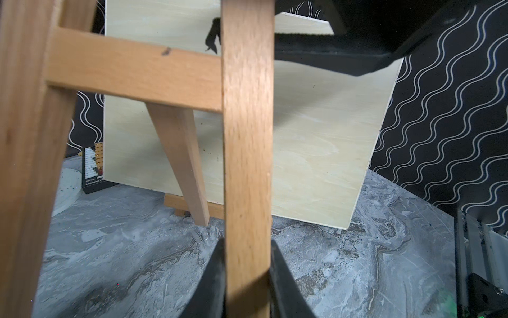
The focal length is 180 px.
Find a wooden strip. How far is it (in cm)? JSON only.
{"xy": [247, 21], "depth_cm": 6.7}
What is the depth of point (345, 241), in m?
0.36
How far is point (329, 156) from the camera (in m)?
0.29
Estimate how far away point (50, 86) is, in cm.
7.2
